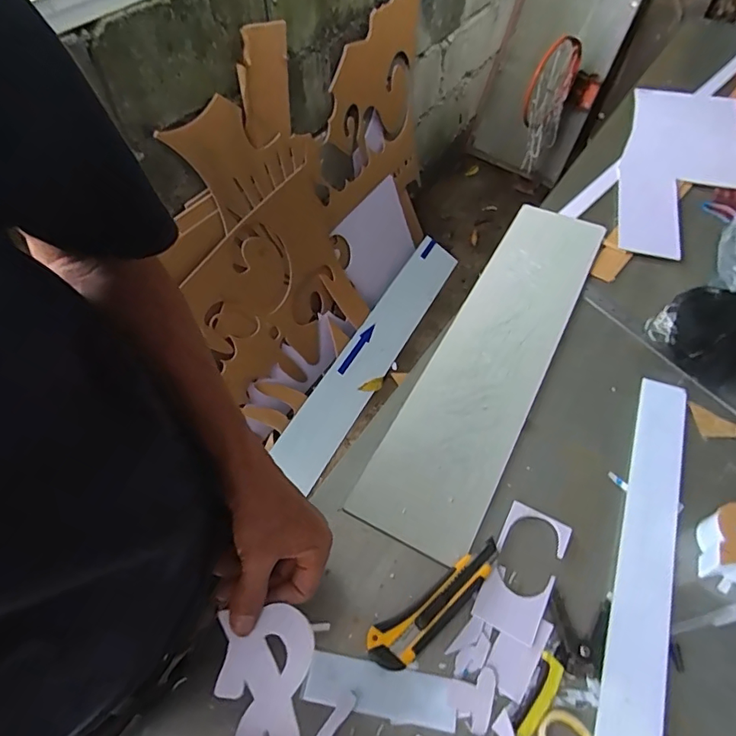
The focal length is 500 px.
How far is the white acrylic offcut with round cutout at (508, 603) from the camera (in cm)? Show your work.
Edge pixels: (543, 513), (500, 632)
True size across the line of sight ≈ 12.7 cm
Size in the image = √((543 − 500)² + (632 − 513)²) = 127 px
Depth = focal length × true size ÷ size in the image = 500 × 12.7 ÷ 127 = 50.0 cm
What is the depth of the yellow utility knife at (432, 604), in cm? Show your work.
Edge pixels: (367, 651), (496, 552)
True size across the line of sight ≈ 15.7 cm
Size in the image = √((496 − 367)² + (651 − 552)²) = 163 px
Depth = focal length × true size ÷ size in the image = 500 × 15.7 ÷ 163 = 48.2 cm
